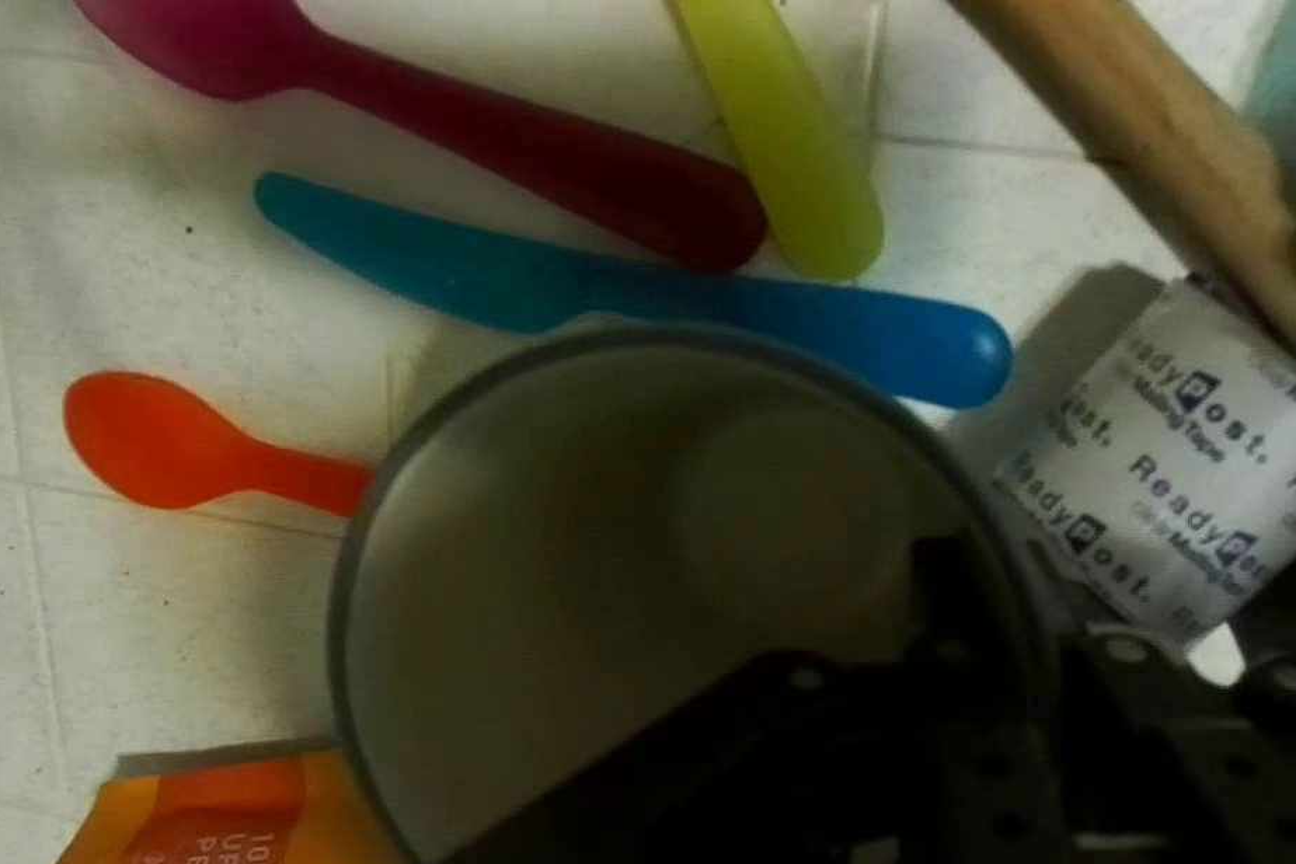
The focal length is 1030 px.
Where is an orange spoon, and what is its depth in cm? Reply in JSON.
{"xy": [163, 438], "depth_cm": 26.1}
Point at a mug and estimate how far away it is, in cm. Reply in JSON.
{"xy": [498, 658], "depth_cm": 18.2}
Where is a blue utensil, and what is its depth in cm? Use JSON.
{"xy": [442, 267], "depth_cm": 23.2}
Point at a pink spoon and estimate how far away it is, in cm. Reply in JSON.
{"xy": [498, 140], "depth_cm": 21.9}
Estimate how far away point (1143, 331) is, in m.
0.192
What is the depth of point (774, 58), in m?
0.205
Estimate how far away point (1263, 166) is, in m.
0.194
